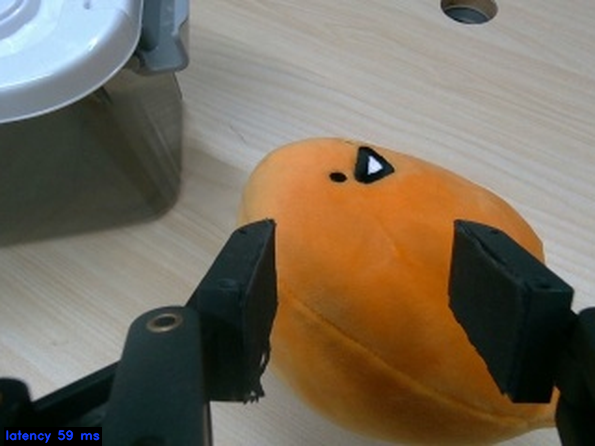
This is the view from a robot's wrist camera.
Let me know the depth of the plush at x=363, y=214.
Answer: Approximately 132 mm
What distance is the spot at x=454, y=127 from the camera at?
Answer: Approximately 285 mm
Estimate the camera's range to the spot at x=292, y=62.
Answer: Approximately 327 mm
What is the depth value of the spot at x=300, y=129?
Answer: Approximately 295 mm
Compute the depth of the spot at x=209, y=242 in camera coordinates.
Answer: Approximately 258 mm
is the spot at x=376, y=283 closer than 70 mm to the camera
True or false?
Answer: False
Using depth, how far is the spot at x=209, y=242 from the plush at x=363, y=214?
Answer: Approximately 148 mm
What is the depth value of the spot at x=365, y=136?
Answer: Approximately 287 mm
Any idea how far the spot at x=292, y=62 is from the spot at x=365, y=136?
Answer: Approximately 95 mm
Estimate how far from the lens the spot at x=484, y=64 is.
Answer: Approximately 312 mm
